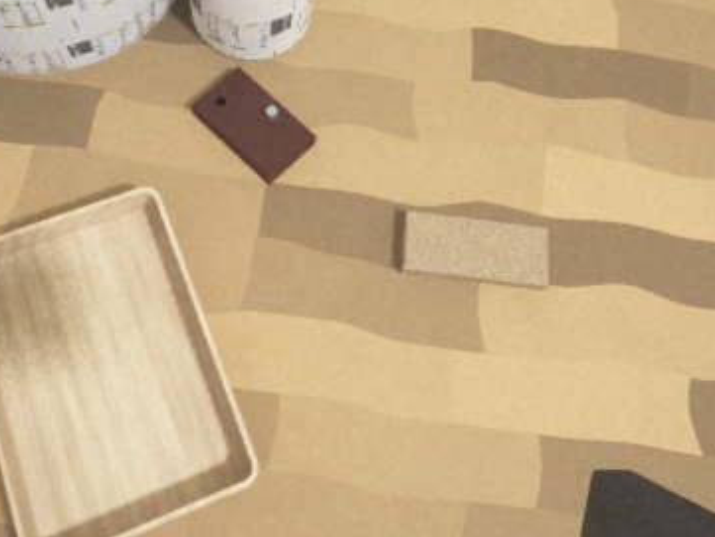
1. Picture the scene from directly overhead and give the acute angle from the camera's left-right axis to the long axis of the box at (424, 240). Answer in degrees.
5 degrees
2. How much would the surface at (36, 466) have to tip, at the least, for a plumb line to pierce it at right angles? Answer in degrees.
0 degrees
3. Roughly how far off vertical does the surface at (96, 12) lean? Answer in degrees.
5 degrees
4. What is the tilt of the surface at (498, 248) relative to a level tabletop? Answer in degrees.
0 degrees
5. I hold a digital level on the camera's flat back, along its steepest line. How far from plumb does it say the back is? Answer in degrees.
72 degrees
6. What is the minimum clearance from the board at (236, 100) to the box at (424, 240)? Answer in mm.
67 mm
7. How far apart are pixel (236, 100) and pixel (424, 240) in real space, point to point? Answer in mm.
135 mm
